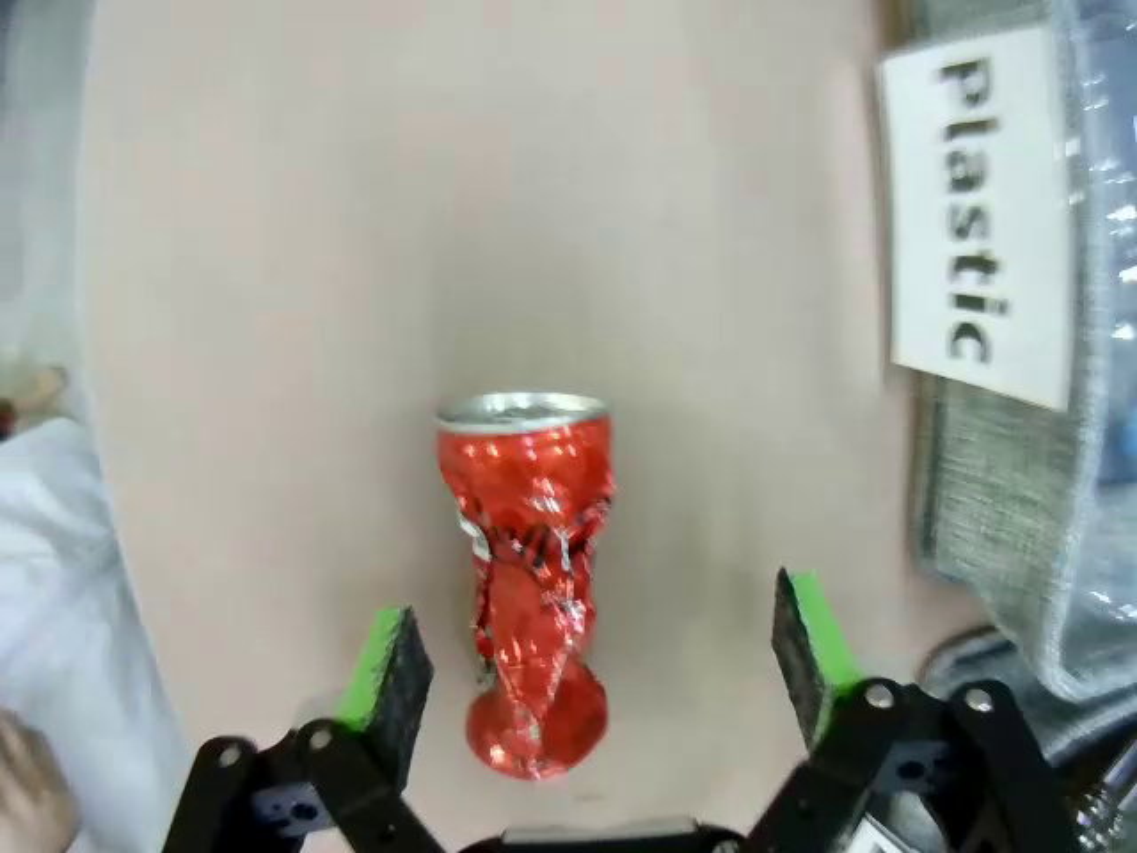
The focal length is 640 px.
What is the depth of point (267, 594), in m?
0.22
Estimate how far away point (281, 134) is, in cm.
18.7
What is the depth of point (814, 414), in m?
0.22
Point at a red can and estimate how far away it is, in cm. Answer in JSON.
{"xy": [523, 457], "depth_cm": 16.3}
